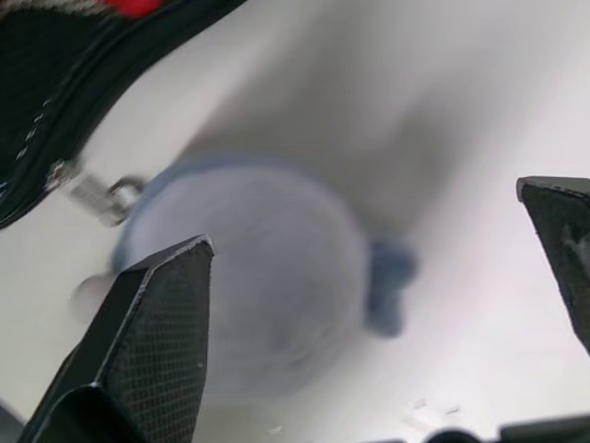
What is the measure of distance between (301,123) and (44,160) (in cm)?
9.6

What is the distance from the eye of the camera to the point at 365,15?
0.19 metres

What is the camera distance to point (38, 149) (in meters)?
0.18

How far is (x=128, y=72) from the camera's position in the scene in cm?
18.2

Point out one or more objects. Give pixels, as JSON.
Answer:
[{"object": "toy", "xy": [263, 273]}]

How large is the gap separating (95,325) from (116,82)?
0.14 m

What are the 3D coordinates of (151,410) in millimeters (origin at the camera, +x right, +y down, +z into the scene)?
(-20, 27, 70)

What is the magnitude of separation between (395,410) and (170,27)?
16.6 centimetres

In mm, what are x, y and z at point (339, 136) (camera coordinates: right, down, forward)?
(17, -33, 186)

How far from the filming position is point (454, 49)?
0.632 ft

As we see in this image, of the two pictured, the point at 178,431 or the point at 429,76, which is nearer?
the point at 178,431

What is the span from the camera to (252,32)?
0.19 meters

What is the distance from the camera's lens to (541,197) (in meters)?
0.09

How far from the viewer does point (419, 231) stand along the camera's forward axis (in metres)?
0.18

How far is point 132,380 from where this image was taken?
0.219ft

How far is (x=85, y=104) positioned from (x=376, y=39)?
11.5 cm

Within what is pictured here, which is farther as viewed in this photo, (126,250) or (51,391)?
(126,250)
